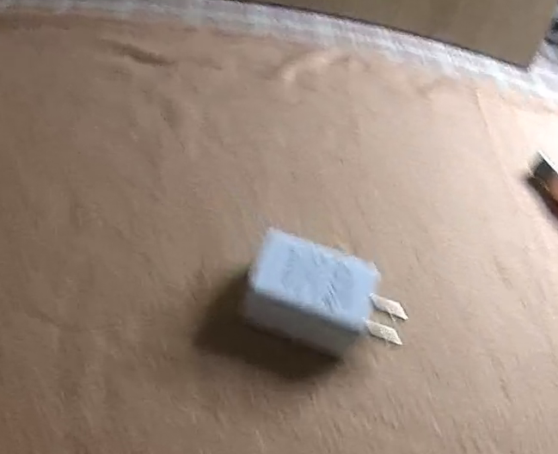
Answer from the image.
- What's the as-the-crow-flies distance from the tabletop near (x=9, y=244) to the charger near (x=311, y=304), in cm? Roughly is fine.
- about 13 centimetres
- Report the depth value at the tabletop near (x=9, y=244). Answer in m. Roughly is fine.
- about 0.21 metres
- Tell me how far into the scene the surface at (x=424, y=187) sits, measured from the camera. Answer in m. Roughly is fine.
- about 0.28 metres
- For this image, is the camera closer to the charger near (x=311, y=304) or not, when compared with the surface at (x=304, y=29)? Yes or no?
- yes
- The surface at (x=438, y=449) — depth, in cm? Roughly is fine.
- about 19 centimetres
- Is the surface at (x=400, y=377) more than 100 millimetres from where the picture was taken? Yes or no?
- yes
